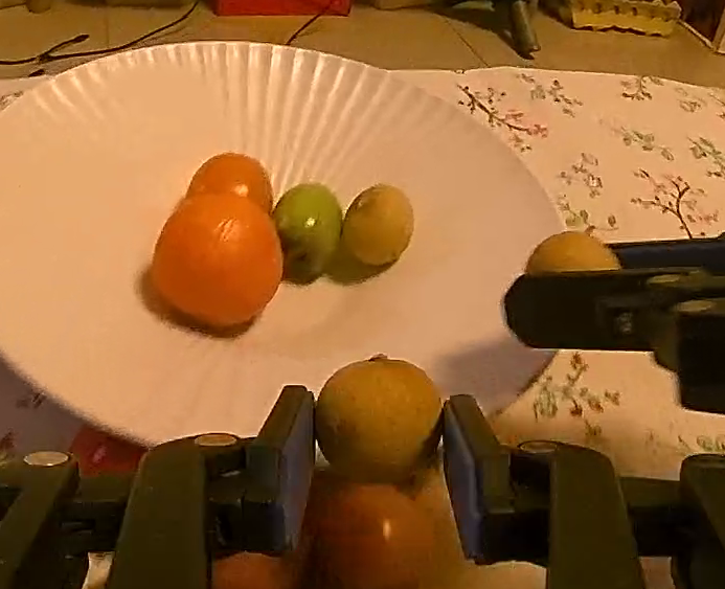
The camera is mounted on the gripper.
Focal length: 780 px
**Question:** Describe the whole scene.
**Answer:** A large pale plate with a ridged rim sits on a floral cloth, holding a few orange, green and yellowish round fruits. Black gripper jaws at the bottom hold a yellow-brown fruit, and another gripper at the right is beside a similar fruit. Behind the cloth is a tiled floor with a dark cable and a few other items.

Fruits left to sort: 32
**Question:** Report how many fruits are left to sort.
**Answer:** 32 fruits

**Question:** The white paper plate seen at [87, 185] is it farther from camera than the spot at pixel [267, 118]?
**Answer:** no

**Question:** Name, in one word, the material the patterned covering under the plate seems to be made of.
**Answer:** Fabric

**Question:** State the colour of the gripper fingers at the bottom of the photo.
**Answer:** The gripper fingers are black.

